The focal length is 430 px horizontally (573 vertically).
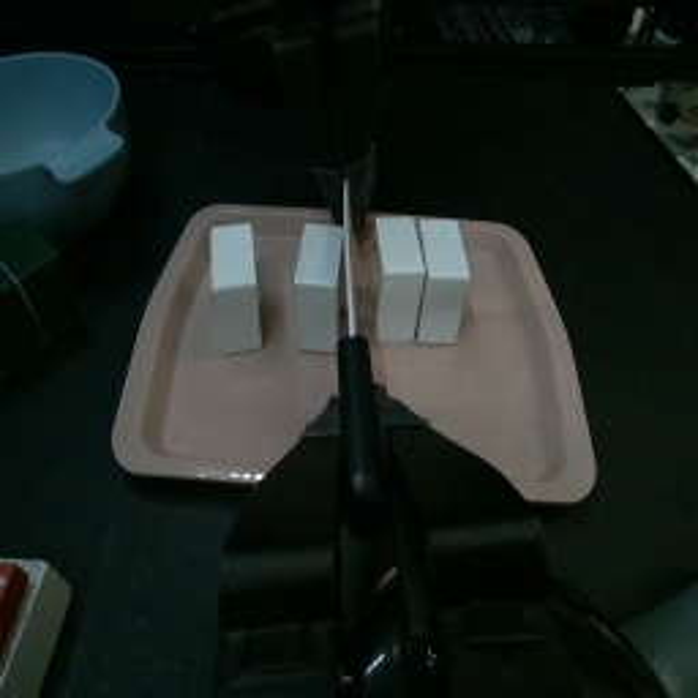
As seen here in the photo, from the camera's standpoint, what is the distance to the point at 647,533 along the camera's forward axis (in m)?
0.18

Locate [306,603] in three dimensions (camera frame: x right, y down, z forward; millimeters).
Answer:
(-7, 31, 70)

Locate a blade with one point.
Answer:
(350, 276)

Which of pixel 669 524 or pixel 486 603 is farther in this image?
pixel 669 524

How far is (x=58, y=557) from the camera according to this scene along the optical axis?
6.05 inches

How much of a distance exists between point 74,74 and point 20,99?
37 millimetres

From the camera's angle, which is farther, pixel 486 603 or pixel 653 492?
pixel 653 492

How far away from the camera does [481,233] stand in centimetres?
25.9

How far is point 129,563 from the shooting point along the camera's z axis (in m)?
0.15

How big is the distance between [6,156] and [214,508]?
248 mm

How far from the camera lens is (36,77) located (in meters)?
0.28

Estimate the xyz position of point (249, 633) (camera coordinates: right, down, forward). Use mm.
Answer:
(-17, 35, 71)

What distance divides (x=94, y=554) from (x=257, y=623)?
0.383ft

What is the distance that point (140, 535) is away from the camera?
15.9 cm

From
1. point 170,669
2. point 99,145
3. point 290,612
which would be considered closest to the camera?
point 290,612

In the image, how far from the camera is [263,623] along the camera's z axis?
71 millimetres

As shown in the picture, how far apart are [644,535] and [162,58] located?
0.44 metres

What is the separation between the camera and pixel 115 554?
0.15 meters
